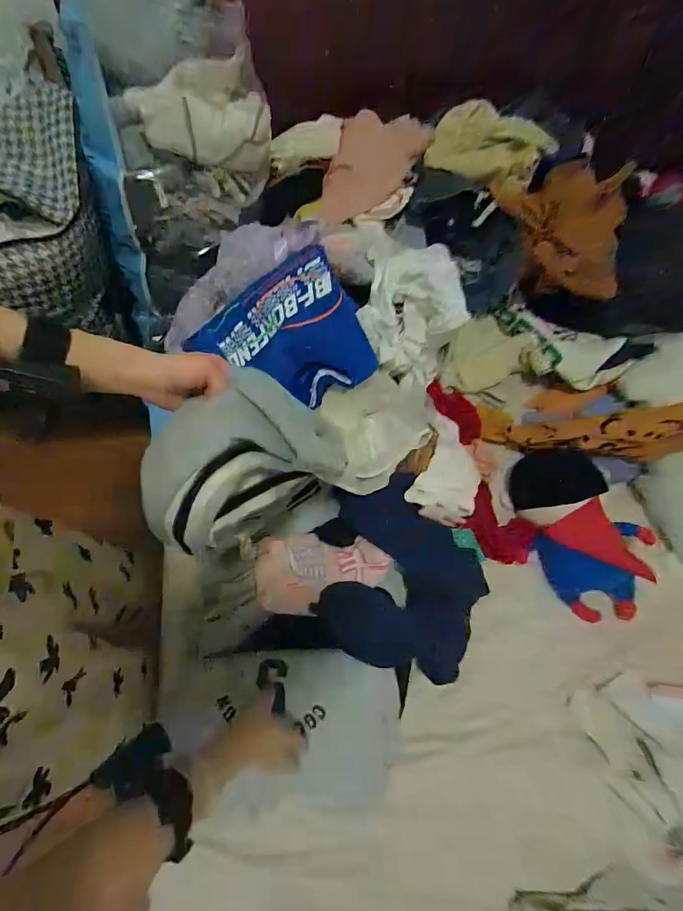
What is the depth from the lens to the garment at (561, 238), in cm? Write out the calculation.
Edges: (493, 197), (624, 198)
Physical size across the line of sight ≈ 26.8 cm
Apparent size = sqrt((624 - 493)^2 + (198 - 197)^2) = 131 px
Focal length ≈ 410 px
Distance from the camera = focal length * physical size / apparent size = 410 * 26.8 / 131 = 83.9 cm
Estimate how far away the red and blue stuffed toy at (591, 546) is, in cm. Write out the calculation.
Edges: (513, 464), (636, 614)
Physical size across the line of sight ≈ 35.9 cm
Apparent size = sqrt((636 - 513)^2 + (614 - 464)^2) = 194 px
Distance from the camera = focal length * physical size / apparent size = 410 * 35.9 / 194 = 75.9 cm
